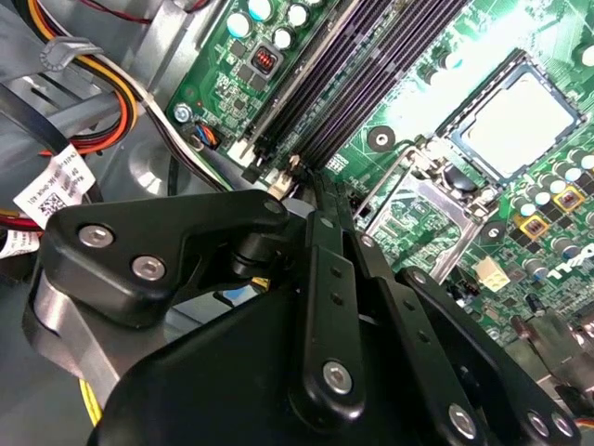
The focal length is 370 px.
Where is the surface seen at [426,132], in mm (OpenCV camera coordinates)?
(56, -38, 157)

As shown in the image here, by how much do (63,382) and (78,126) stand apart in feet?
0.41

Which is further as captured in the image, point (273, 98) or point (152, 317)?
point (273, 98)

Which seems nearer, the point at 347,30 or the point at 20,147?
the point at 20,147

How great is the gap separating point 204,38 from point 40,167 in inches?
3.34

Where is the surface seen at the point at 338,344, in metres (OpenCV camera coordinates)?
(0.008, 0.024, 0.072)

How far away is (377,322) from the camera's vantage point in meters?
0.10

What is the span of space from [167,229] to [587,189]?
0.18 m

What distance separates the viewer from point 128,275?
7.0 cm

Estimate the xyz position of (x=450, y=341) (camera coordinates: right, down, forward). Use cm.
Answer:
(4.3, 3.4, 10.3)

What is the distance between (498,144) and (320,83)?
0.259 ft

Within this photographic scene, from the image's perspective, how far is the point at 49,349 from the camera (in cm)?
7.9

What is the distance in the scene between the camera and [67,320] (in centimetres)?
7.3

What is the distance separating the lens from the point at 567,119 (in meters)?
0.15

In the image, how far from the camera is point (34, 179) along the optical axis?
89 millimetres

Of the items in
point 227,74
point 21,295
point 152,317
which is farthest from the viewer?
point 21,295

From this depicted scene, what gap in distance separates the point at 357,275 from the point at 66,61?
4.52 inches

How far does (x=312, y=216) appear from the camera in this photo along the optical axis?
120mm

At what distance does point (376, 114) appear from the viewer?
15.5 centimetres

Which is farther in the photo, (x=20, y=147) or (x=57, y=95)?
(x=57, y=95)

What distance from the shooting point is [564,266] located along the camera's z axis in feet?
0.62

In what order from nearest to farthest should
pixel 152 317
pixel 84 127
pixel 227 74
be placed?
pixel 152 317 → pixel 84 127 → pixel 227 74

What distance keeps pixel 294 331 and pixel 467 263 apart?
0.14m
